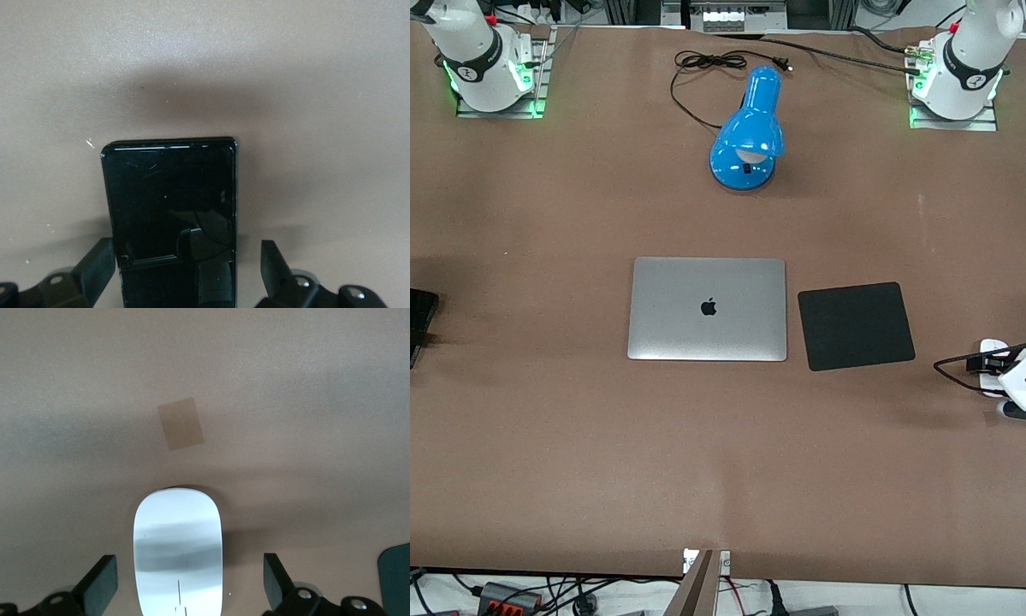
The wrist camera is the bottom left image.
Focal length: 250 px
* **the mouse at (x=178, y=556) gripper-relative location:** Left by 0.8 centimeters, then up by 0.3 centimeters, then back by 0.2 centimeters.
